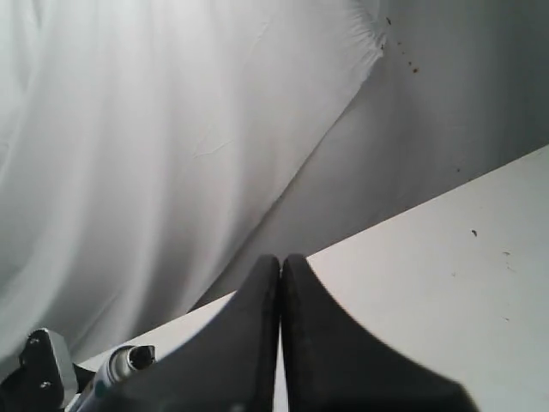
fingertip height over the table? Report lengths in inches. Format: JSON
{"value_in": 11.1}
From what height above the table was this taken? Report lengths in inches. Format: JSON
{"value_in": 13.5}
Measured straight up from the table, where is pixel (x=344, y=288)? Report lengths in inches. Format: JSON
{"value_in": 0.0}
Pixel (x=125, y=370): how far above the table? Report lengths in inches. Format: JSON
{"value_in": 6.2}
